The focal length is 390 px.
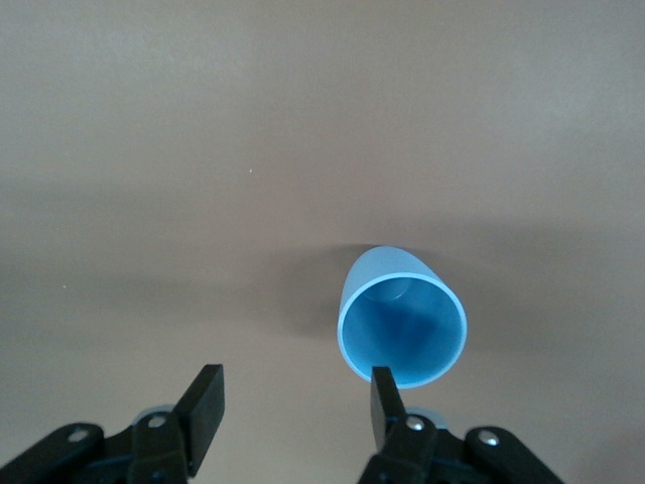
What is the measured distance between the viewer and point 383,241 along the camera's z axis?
32.9cm

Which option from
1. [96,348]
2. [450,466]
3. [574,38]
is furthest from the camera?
[96,348]

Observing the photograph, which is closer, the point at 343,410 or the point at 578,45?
the point at 578,45

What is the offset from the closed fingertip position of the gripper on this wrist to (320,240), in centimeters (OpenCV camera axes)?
(0.7, -6.2, 16.7)

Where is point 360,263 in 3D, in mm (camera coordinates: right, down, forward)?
(27, 15, 294)

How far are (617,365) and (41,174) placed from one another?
1.749 ft

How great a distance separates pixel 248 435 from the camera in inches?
15.24

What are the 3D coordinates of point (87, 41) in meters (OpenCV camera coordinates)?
(-0.181, -0.154, 0.294)

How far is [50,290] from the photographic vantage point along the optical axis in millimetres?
351

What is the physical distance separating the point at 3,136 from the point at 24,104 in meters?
0.034

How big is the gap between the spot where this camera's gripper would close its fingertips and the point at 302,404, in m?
0.233

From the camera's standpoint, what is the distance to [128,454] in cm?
10.5

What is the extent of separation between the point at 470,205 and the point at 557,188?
0.233 ft

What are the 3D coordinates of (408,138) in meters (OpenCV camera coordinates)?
(0.066, -0.083, 0.306)

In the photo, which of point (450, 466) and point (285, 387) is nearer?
point (450, 466)

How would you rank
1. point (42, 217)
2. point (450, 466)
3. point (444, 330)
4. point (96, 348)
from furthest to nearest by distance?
point (96, 348) → point (42, 217) → point (444, 330) → point (450, 466)

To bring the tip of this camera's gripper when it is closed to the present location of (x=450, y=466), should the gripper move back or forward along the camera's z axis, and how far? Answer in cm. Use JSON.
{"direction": "back", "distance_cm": 6.2}

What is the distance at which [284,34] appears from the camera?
28.9cm

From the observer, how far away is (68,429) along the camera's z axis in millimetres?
106

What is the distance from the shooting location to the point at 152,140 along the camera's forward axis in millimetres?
312

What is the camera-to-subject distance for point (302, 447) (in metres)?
0.389

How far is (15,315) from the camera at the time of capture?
1.176 ft

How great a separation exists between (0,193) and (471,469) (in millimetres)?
400

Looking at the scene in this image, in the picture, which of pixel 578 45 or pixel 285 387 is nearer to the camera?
pixel 578 45

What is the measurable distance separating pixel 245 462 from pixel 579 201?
397 mm

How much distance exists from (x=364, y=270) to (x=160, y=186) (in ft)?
0.607

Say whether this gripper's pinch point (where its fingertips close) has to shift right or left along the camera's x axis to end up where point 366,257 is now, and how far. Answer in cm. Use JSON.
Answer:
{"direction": "right", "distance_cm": 4.3}
